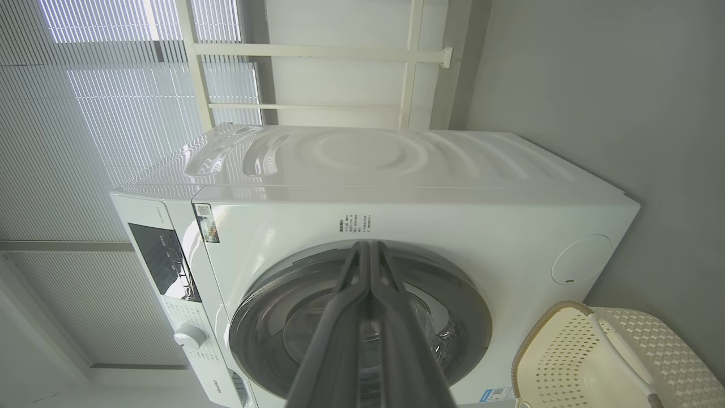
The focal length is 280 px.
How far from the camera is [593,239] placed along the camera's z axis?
42.9 centimetres

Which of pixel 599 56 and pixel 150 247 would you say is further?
pixel 599 56

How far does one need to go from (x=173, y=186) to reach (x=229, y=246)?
12.2cm

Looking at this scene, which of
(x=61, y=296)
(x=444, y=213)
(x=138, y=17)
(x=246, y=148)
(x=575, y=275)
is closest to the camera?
(x=444, y=213)

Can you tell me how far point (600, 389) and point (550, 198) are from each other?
15.57 inches

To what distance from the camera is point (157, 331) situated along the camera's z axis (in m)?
1.680

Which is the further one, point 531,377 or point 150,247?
point 531,377

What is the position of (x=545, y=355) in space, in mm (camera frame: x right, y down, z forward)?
(345, 284, 500)

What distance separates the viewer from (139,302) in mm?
1571

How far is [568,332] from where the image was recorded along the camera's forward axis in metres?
0.458

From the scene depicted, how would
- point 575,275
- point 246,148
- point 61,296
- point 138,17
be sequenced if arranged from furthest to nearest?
point 61,296
point 138,17
point 246,148
point 575,275

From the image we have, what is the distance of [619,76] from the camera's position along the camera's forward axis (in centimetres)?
46.2

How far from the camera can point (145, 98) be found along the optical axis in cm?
107.5

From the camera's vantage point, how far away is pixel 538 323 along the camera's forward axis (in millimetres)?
460

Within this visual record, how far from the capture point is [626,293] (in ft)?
1.450

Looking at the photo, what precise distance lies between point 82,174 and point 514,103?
175.3 centimetres

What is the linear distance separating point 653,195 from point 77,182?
6.345 feet

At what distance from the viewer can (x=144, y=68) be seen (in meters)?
1.025

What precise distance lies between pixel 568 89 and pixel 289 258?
67.6 centimetres

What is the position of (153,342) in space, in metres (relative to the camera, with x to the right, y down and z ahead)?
(-1.331, 0.899, 1.729)

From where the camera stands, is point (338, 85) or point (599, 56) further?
point (338, 85)

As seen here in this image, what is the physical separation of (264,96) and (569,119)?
1.008m

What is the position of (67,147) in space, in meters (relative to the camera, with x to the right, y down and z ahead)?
(-1.271, -0.242, 1.139)
